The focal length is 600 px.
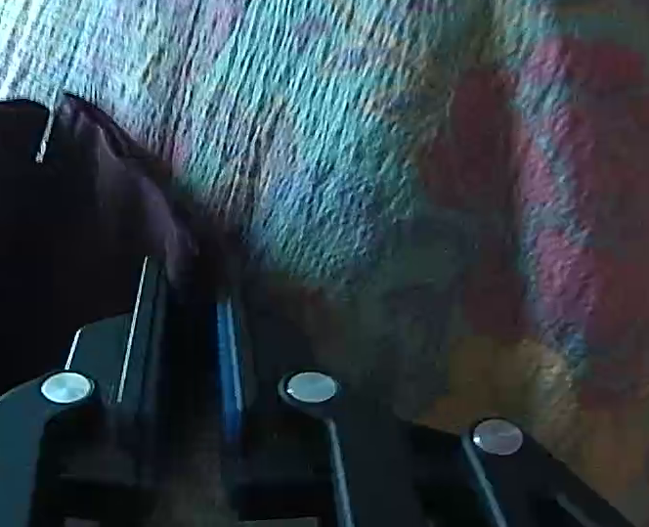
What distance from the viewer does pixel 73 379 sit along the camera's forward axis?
0.083 meters

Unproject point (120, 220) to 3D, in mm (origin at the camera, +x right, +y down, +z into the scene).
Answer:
(-54, -11, 153)

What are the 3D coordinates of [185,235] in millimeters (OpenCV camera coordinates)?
(-32, -6, 138)

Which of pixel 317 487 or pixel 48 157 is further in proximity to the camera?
pixel 48 157

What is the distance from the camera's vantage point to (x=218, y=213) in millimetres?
139

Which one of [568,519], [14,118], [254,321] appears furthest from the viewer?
[14,118]

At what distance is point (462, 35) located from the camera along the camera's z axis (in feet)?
0.344

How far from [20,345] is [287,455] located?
0.127 m

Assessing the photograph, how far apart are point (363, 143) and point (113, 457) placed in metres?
0.073

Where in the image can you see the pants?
(19,252)

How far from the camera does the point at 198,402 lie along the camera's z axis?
0.414 ft

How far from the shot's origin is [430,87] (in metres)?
0.108

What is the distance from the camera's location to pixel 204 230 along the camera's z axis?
14.1 cm

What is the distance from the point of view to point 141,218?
0.148 meters

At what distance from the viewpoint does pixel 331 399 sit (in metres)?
0.085
